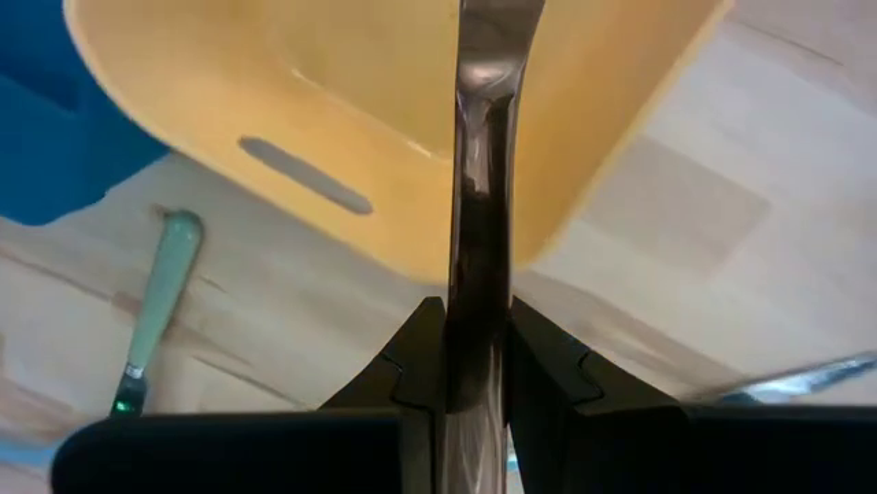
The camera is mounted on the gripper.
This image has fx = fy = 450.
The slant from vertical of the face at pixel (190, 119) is 11 degrees.
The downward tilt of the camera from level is 65 degrees.
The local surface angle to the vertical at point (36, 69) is 90 degrees.
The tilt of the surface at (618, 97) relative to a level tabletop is 86 degrees.
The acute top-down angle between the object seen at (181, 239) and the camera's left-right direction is 63 degrees.
